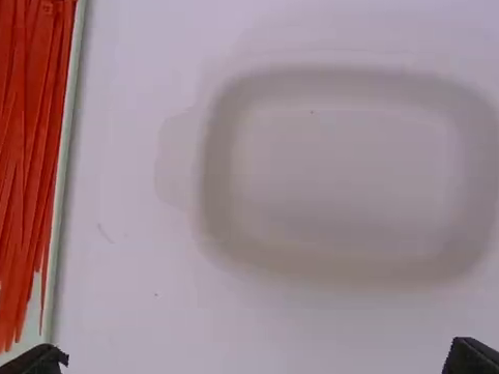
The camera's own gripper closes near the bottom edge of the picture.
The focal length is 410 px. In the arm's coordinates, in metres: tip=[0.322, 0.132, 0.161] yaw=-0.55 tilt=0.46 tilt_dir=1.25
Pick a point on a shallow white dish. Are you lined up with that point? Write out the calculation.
Shallow white dish: at (350, 169)
Spot straight below the gripper: (287, 263)
Error right in the picture ~ 0.045 m
Error up in the picture ~ 0.065 m
Picture right, in the arm's axes = (cos(yaw), sin(yaw)) = (cos(-0.55), sin(-0.55)) = (0.853, -0.523)
Picture up, in the arm's axes = (-sin(yaw), cos(yaw)) = (0.523, 0.853)
Move = error right * picture right + error up * picture up = 0.045 * (0.853, -0.523) + 0.065 * (0.523, 0.853) = (0.072, 0.032) m
Goal = tip + move = (0.322, 0.132) + (0.072, 0.032) = (0.394, 0.164) m
Length of the move = sqrt(0.072**2 + 0.032**2) = 0.079 m
Lined up (within 0.02 m)? 0.079 >= 0.02, so no
